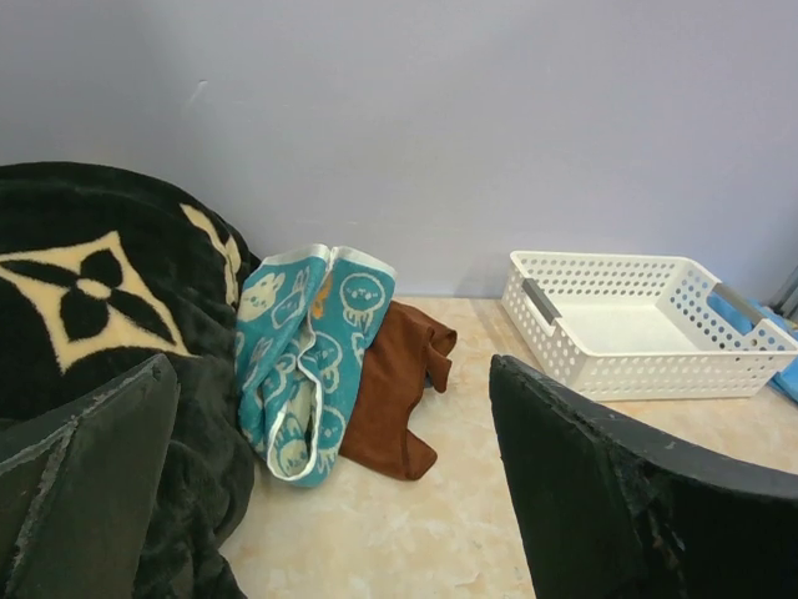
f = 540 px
Quick check: fingertips to the teal-and-white towel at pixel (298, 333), along the approach axis, how far? 23.4 cm
The teal-and-white towel, left of the hand or right of it? left
